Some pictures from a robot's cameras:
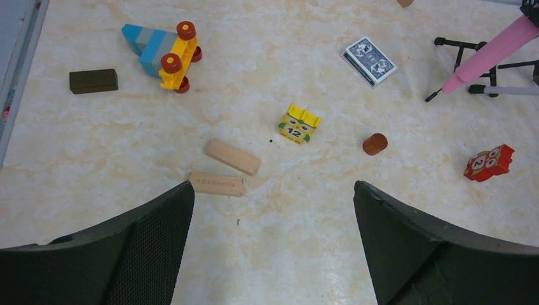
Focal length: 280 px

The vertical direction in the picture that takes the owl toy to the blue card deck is up.
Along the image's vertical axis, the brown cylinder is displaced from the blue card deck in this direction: down.
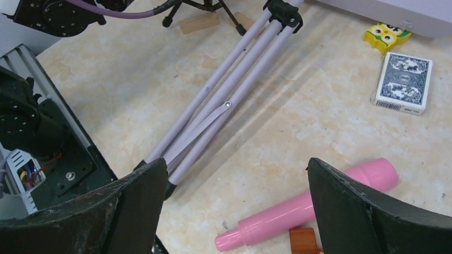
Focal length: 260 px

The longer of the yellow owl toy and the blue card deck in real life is the blue card deck.
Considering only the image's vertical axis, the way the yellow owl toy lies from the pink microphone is up.
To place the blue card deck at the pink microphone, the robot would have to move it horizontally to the left in the image.
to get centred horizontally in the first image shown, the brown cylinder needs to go left.
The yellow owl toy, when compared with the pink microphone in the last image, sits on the right.
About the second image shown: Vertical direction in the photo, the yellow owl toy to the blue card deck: down.
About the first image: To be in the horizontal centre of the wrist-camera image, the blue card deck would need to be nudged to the left.
